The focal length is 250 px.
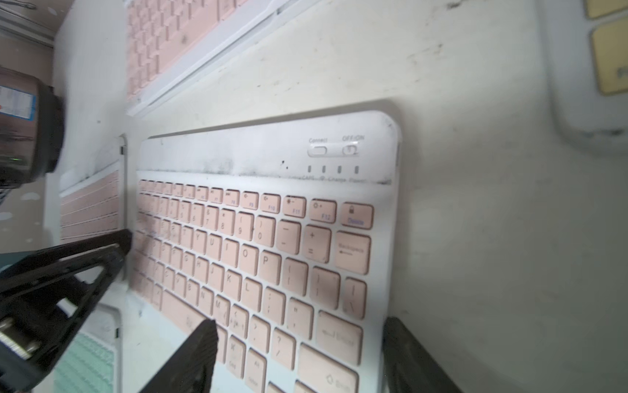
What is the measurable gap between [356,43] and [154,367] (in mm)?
275

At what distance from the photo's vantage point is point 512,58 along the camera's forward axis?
8.9 centimetres

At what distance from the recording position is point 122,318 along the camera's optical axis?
249mm

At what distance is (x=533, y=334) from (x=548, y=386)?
0.56 inches

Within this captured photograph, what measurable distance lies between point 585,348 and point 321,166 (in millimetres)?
102

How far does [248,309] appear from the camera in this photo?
0.144 m

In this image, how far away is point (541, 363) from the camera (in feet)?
0.276

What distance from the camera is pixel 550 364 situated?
0.273ft

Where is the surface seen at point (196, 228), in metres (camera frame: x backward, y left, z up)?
(-0.171, 0.084, -0.021)

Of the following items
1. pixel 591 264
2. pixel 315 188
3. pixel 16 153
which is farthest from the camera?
pixel 16 153

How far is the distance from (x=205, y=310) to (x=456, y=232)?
152 mm

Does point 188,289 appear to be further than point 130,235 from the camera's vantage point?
No

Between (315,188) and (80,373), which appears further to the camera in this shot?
(80,373)

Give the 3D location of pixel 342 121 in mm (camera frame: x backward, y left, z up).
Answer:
(-114, -13, 33)

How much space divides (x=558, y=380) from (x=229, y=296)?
0.145 m

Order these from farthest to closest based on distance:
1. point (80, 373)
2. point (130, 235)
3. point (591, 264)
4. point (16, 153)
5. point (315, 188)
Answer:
point (16, 153) → point (80, 373) → point (130, 235) → point (315, 188) → point (591, 264)

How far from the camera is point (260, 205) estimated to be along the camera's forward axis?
13.9 cm

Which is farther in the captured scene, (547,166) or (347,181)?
(347,181)

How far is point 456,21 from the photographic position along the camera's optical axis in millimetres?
97

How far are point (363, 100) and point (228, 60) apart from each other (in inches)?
4.32

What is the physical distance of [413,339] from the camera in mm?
84

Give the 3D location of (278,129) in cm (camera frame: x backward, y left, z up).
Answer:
(-13.4, 2.0, 3.4)

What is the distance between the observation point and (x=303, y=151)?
125 mm
